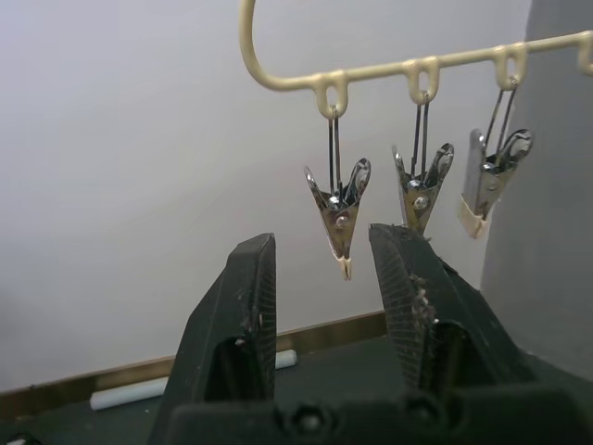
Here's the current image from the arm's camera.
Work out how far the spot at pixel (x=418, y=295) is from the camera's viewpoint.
2.7 inches

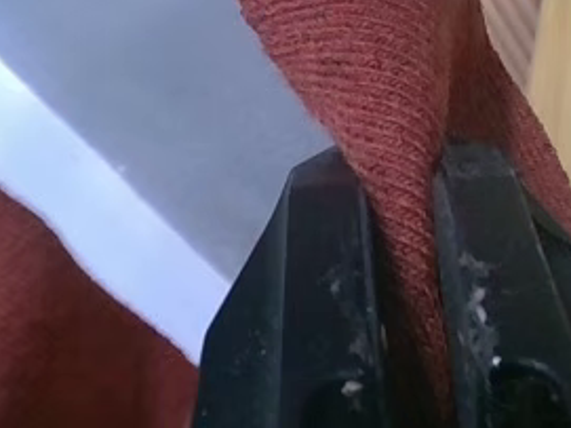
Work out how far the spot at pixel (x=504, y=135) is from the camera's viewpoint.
4.0 inches

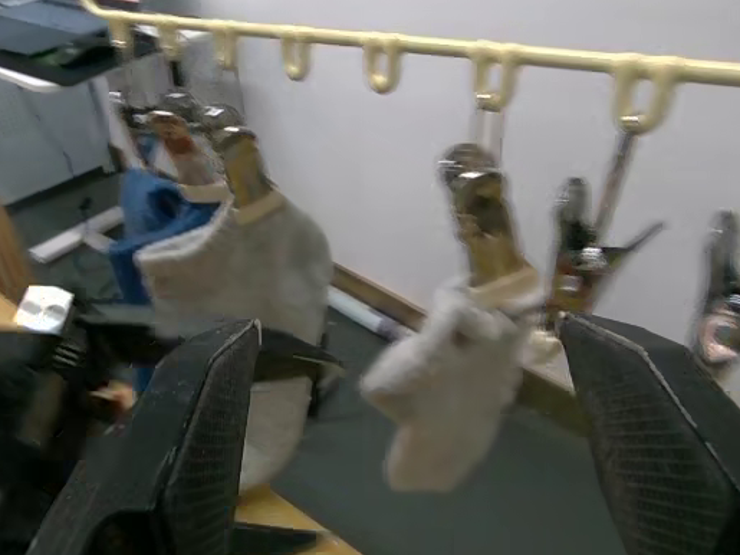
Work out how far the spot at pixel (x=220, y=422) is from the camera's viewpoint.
3.1 inches

